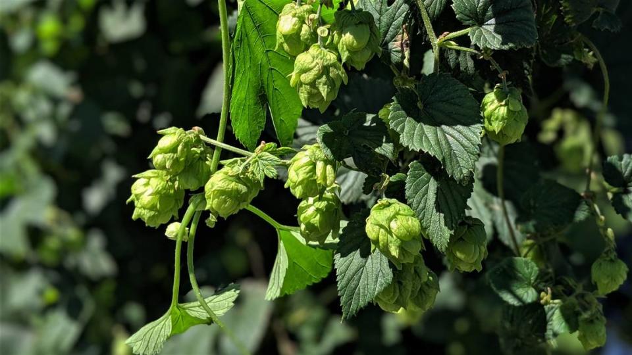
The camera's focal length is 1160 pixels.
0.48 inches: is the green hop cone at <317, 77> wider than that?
Yes.
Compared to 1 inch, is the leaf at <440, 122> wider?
Yes.
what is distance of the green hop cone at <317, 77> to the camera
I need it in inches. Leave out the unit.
22.8
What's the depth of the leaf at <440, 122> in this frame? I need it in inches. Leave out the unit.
23.5
